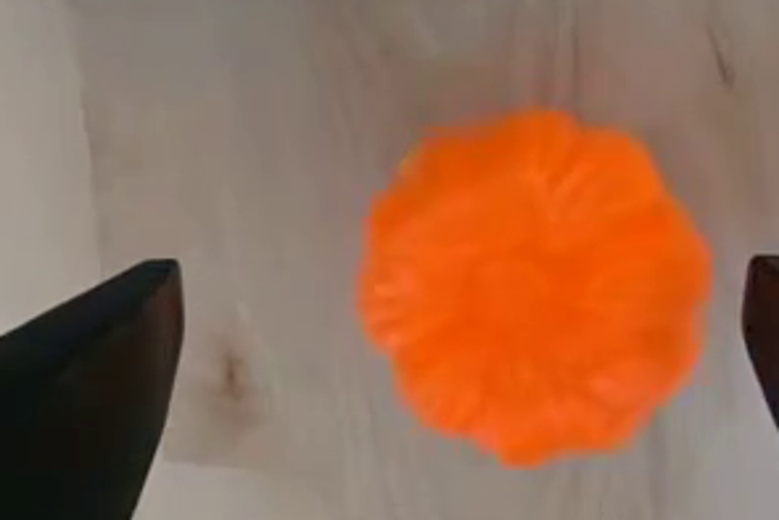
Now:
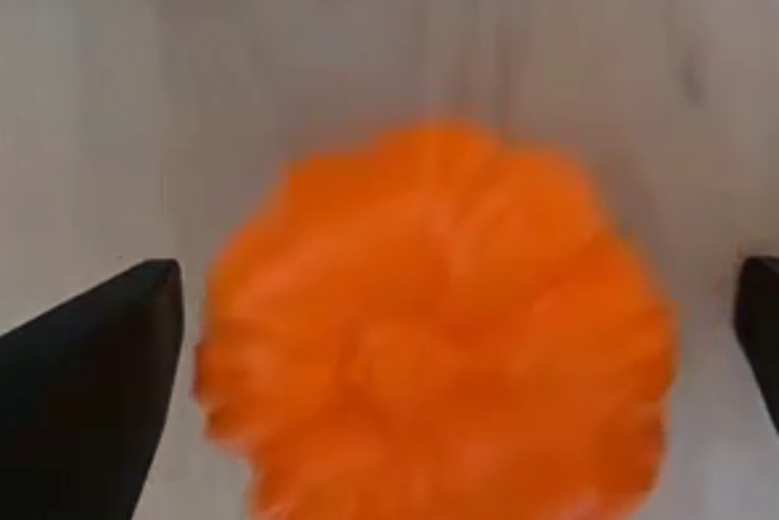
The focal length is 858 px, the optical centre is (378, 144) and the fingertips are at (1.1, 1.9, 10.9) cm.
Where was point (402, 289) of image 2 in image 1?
[510, 237]
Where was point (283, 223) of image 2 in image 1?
[423, 184]
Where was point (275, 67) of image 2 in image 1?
[400, 61]
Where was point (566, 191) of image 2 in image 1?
[630, 168]
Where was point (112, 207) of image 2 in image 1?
[271, 168]
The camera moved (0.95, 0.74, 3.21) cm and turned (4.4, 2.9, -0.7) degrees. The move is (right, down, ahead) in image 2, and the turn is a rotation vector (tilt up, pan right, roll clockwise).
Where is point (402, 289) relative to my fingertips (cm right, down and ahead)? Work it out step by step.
In image 1: (510, 237)
Lens distortion: small
Without the rotation = (510, 237) rotated by (-4.4, -2.9, 0.7) degrees = (466, 305)
Parallax in x = 466 - 402 = 64 px
Pixels from centre = 466 - 378 = 88 px
Depth = (focal length * move right - pixels from centre * move ahead) / parallax = (858 * 0.95 - 88 * 3.21) / 64 = (815.1 - 282.48) / 64 = 532.62 / 64 = 8.3 cm
Right of the camera = (x - centre x) * depth / focal length = (402 - 378) * 8.3 / 858 = 0.2 cm
Down from the camera = (y - centre y) * depth / focal length = (289 - 144) * 8.3 / 858 = 1.4 cm
From the fingertips = (right, down, depth) - fingertips = (0.2, 1.4, 8.3) - (1.1, 1.9, 10.9) = (-0.9, -0.5, -2.6) cm
If I closed now, would that point be between the fingertips? maybe
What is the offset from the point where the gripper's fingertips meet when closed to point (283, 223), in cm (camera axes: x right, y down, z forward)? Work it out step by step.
In image 1: (423, 184)
Lens distortion: small
Without the rotation = (423, 184) rotated by (-4.4, -2.9, 0.7) degrees = (379, 251)
Parallax in x = 379 - 283 = 96 px
Pixels from centre = 379 - 378 = 1 px
Depth = (focal length * move right - pixels from centre * move ahead) / parallax = (858 * 0.95 - 1 * 3.21) / 96 = (815.1 - 3.21) / 96 = 811.89 / 96 = 8.5 cm
Right of the camera = (x - centre x) * depth / focal length = (283 - 378) * 8.5 / 858 = -0.9 cm
Down from the camera = (y - centre y) * depth / focal length = (223 - 144) * 8.5 / 858 = 0.8 cm
From the fingertips = (right, down, depth) - fingertips = (-0.9, 0.8, 8.5) - (1.1, 1.9, 10.9) = (-2.0, -1.1, -2.4) cm
If I closed now, would that point be between the fingertips? no
